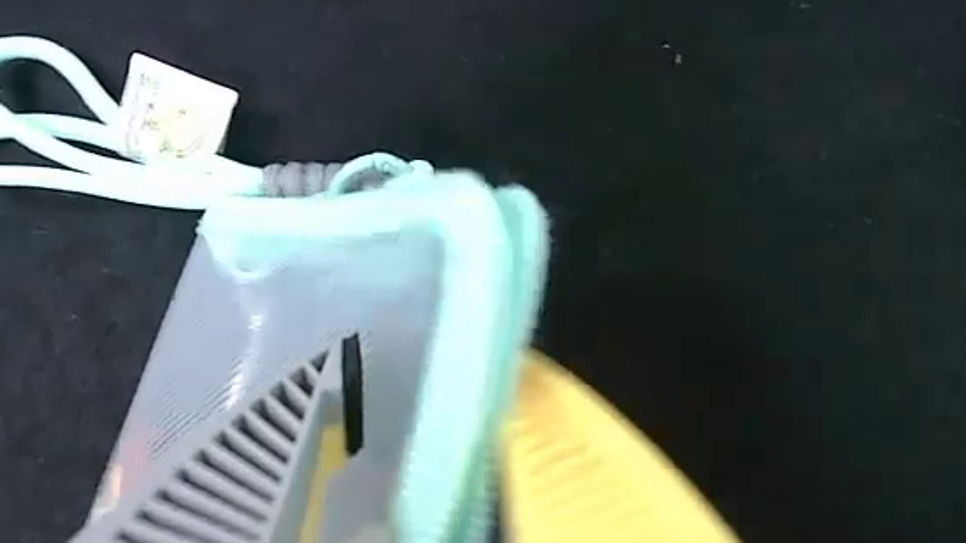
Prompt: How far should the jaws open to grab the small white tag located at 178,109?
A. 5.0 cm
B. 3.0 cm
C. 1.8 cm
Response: B

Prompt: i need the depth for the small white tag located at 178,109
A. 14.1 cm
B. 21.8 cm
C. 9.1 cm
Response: B

